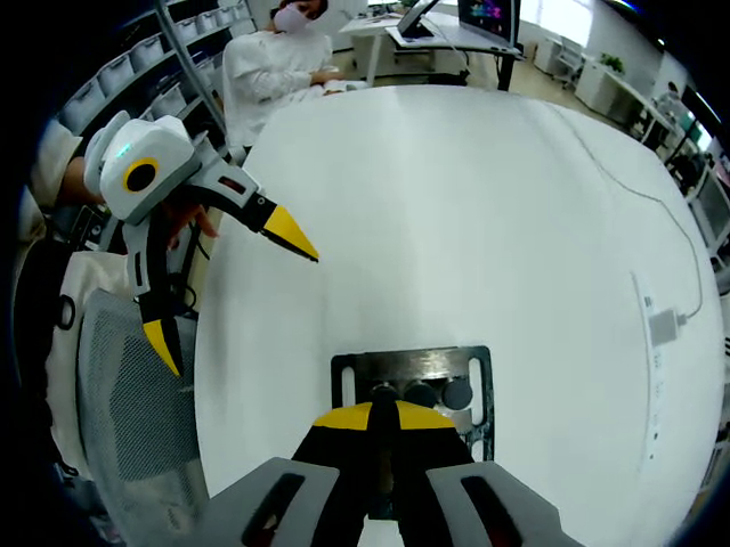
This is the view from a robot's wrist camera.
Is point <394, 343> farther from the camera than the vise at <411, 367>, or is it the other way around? point <394, 343>
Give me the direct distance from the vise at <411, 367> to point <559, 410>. 0.166 meters
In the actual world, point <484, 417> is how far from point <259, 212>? 0.239 meters
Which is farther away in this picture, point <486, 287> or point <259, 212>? point <486, 287>
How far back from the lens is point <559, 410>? 0.164 meters
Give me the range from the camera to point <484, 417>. 0.172 meters
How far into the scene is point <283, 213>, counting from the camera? 0.156 meters
